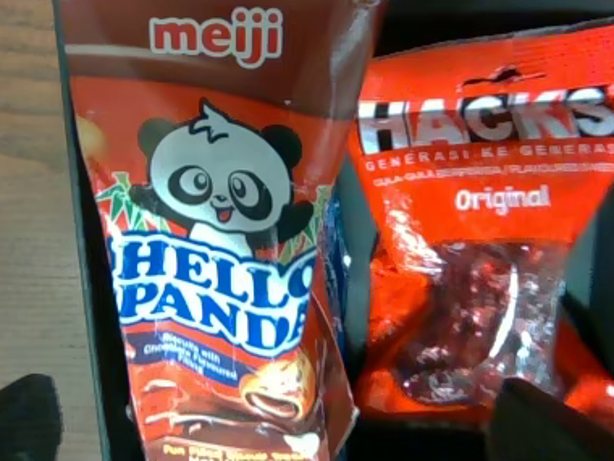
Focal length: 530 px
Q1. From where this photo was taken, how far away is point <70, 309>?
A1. About 22.7 cm.

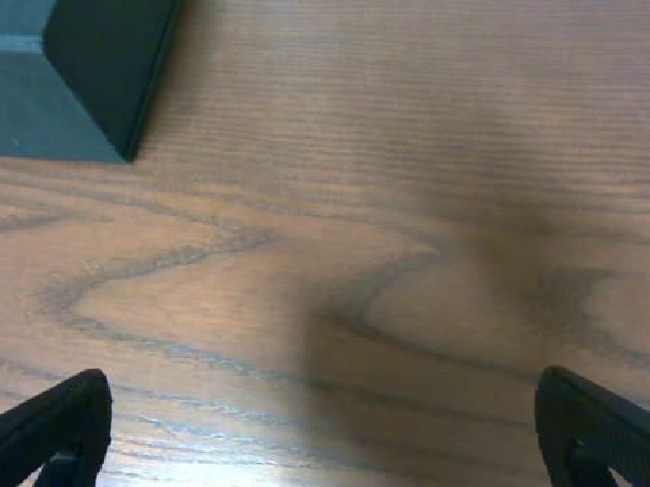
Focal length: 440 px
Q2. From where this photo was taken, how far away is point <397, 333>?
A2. About 19.9 cm.

